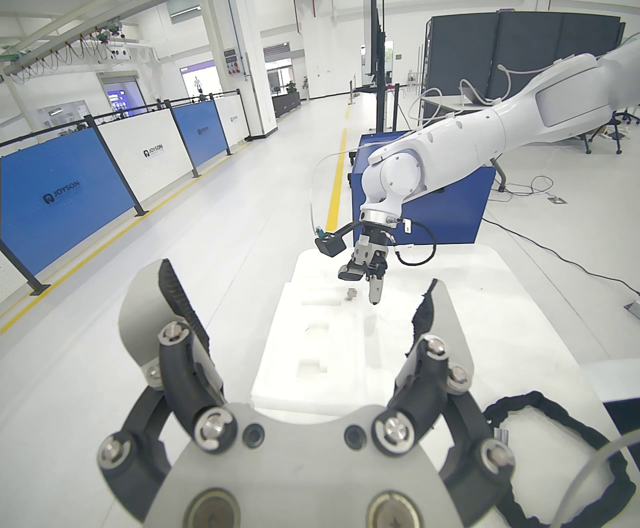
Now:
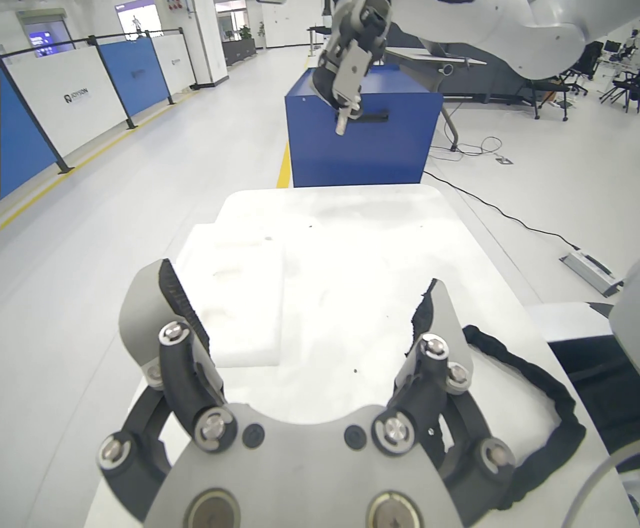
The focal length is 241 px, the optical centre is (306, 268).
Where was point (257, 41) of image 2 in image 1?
[301, 94]
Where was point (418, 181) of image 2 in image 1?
[473, 240]
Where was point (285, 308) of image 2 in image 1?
[363, 364]
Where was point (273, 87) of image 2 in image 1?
[316, 136]
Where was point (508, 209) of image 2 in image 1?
[565, 252]
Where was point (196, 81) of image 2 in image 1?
[250, 134]
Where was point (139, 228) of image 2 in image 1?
[204, 267]
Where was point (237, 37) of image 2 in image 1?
[283, 91]
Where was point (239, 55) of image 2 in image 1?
[286, 107]
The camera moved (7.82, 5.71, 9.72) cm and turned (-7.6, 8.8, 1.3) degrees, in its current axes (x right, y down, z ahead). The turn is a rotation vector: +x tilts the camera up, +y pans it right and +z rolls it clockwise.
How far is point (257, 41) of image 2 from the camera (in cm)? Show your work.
Same point in image 1: (301, 94)
Lens distortion: too large to triangulate
Depth by eye ≈ 592.4 cm
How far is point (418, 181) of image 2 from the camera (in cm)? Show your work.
Same point in image 1: (473, 240)
Lens distortion: small
Without the rotation = (473, 240) rotated by (7.6, -8.8, -1.3) degrees = (425, 208)
Disparity in y = 208 - 181 = 27 px
Pixels from centre = 208 - 268 = -60 px
Depth = (focal length · move down - pixels from centre · move ahead) / disparity = (241 · 5.71 - (-60) · 9.72) / 27 = (1376.11 - (-583.2)) / 27 = 1959.31 / 27 = 72.6 cm
